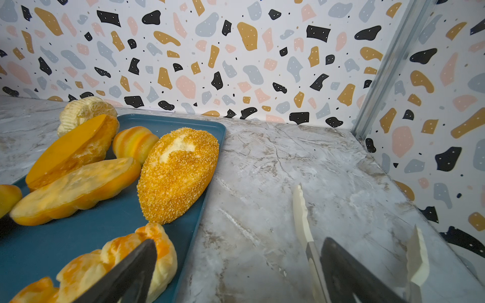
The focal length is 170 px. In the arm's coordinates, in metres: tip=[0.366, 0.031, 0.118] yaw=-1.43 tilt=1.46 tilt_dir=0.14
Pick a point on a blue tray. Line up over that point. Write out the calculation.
Blue tray: pixel (38, 249)
Spot straight below the gripper: below the image
Offset right in the image ≈ -0.206 m
Offset up in the image ≈ 0.046 m
Image right, in the arm's axes = (cos(yaw), sin(yaw)) = (cos(-1.43), sin(-1.43)) = (0.140, -0.990)
Image up, in the arm's axes = (-sin(yaw), cos(yaw)) = (0.990, 0.140)
Move = offset right * image right + offset up * image up = -0.206 * (0.140, -0.990) + 0.046 * (0.990, 0.140) = (0.017, 0.210) m
New position = tip + move = (0.366, 0.031) + (0.017, 0.210) = (0.383, 0.241) m
Distance to move = sqrt(0.017^2 + 0.210^2) = 0.211 m
Lined up before the move (within 0.02 m)? 0.211 >= 0.02, so no
